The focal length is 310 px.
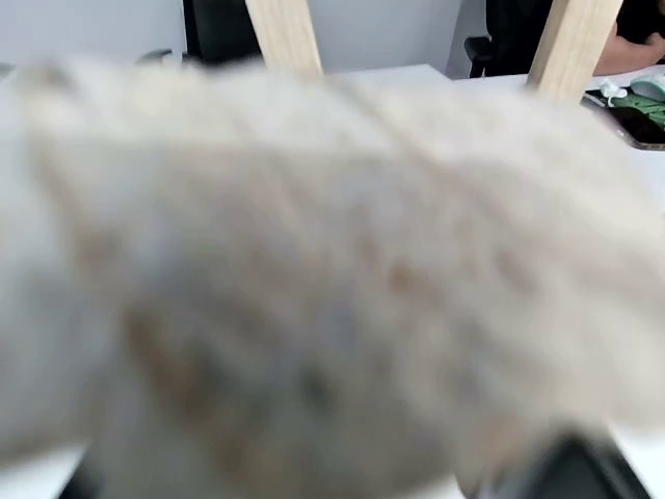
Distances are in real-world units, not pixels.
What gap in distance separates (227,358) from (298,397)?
0.018 meters

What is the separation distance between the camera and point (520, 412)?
2.58 inches

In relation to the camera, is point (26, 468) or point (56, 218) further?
point (56, 218)

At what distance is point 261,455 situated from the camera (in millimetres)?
61

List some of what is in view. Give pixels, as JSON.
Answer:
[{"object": "held leg", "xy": [311, 260]}]

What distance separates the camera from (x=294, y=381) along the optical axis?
7.0 cm

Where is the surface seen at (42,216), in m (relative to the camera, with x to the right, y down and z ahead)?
(-0.079, -0.013, 0.085)

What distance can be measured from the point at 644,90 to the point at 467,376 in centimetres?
92.5

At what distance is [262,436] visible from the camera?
63mm

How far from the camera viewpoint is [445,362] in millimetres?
74

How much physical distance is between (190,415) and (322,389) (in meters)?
0.027

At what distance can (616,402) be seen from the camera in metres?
0.066

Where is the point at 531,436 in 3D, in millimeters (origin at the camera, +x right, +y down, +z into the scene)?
(38, 33, 61)

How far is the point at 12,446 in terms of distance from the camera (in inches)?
2.21

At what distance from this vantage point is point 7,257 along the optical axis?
7.7cm

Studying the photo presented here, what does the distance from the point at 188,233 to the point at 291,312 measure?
0.120 ft
